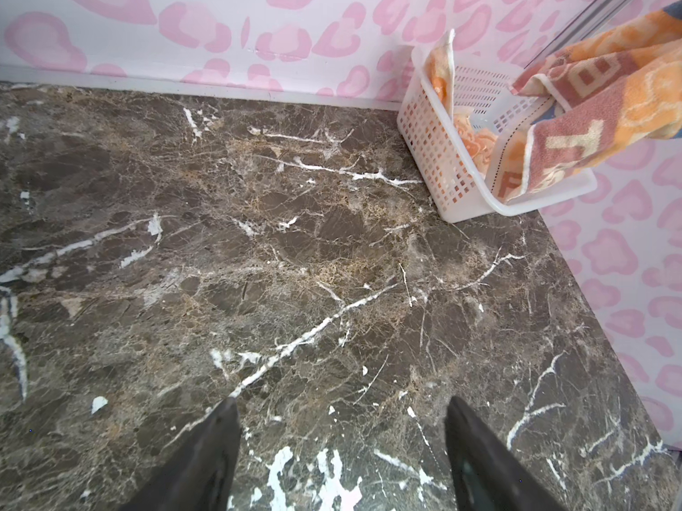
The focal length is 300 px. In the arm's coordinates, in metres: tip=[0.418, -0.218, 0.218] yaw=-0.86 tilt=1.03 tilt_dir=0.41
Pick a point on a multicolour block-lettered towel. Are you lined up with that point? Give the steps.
Multicolour block-lettered towel: pixel (610, 99)
Spot straight below the gripper: (232, 417)
Error right in the picture: about 0.210 m
Error up in the picture: about 0.197 m
Picture right, in the arm's axes = (cos(yaw), sin(yaw)) = (cos(-0.86), sin(-0.86)) = (0.652, -0.758)
Picture up, in the arm's axes = (-sin(yaw), cos(yaw)) = (0.758, 0.652)
Move = error right * picture right + error up * picture up = 0.210 * (0.652, -0.758) + 0.197 * (0.758, 0.652) = (0.286, -0.031) m
New position = tip + move = (0.418, -0.218) + (0.286, -0.031) = (0.704, -0.249) m
Distance to move = sqrt(0.286^2 + (-0.031)^2) = 0.288 m
Lined up (within 0.02 m)? 0.288 >= 0.02, so no
